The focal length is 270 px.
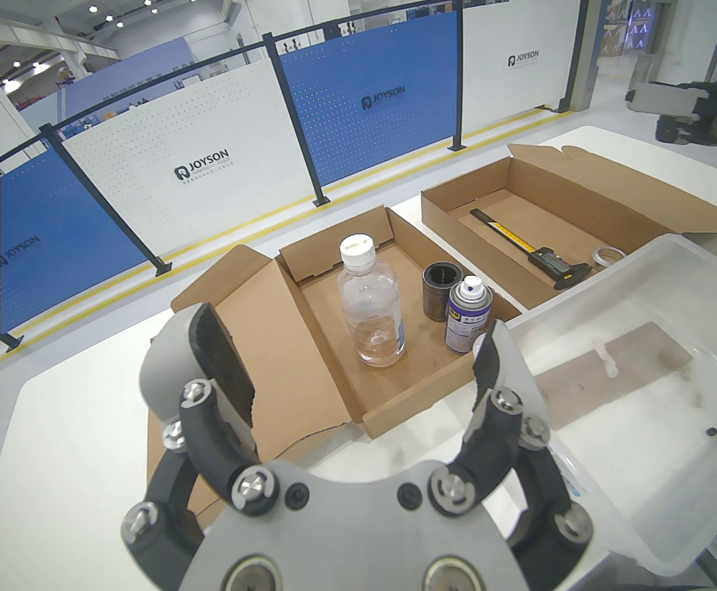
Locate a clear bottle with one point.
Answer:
[372,314]

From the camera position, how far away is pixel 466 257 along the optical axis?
0.446m

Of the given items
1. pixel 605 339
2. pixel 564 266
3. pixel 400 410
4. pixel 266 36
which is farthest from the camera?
pixel 266 36

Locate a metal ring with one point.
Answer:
(608, 255)

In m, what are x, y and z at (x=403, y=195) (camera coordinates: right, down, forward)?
(0.414, -0.925, 2.195)

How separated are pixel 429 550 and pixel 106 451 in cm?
50.2

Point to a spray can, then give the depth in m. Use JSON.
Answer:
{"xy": [469, 319], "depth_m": 0.287}

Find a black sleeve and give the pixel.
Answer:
[442, 290]

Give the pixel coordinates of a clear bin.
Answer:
(628,448)

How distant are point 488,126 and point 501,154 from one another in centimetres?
62.9

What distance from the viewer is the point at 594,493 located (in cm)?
16.9

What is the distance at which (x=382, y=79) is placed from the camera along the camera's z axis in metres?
2.017

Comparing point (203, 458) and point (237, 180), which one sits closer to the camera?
point (203, 458)

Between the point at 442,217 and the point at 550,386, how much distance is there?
29.7 centimetres

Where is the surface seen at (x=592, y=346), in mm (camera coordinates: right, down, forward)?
(293, 48, 315)

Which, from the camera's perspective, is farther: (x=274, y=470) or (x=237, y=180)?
(x=237, y=180)

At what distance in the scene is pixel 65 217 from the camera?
1768 mm

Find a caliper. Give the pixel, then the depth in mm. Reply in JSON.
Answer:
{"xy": [532, 251], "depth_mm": 425}

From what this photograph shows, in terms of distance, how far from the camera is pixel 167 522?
0.062 m

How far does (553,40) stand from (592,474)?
3716 mm

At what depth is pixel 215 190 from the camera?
2.081m

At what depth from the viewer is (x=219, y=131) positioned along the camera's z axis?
1.836m

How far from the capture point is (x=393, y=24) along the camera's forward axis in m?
1.806
